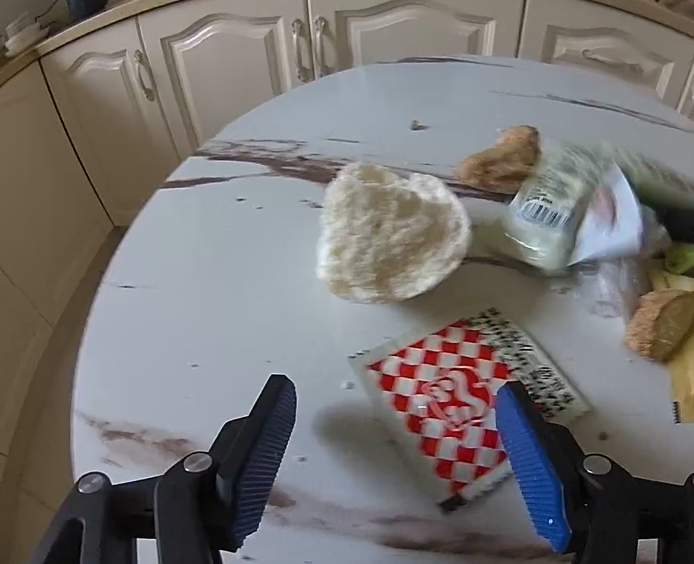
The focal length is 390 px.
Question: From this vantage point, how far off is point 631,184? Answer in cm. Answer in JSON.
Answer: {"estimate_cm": 14.7}

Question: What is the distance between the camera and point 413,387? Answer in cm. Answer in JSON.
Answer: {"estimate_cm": 13.1}

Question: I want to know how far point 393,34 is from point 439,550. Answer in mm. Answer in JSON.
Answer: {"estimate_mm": 758}

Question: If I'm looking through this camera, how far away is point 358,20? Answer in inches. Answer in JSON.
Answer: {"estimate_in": 24.3}

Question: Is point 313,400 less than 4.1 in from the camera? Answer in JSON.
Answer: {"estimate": false}

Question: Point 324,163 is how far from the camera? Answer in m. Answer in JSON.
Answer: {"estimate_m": 0.223}

